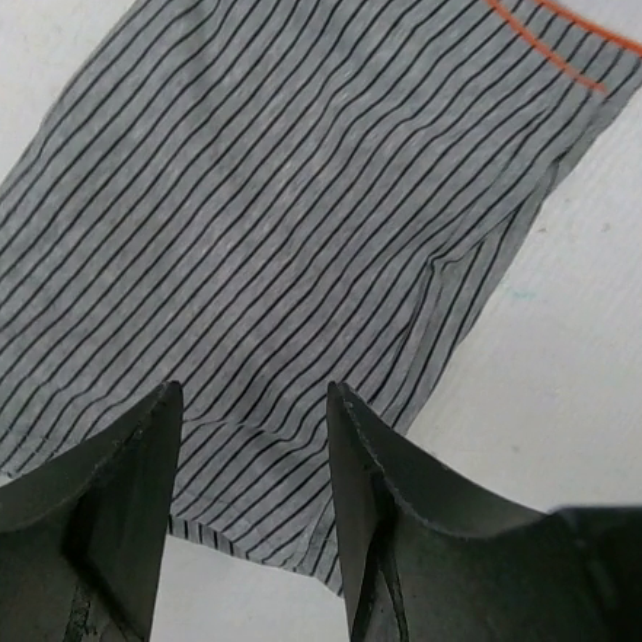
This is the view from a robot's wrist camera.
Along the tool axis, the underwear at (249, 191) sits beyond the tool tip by 87 mm.
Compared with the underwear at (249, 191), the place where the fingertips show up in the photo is lower.
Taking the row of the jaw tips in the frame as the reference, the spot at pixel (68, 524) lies below it.
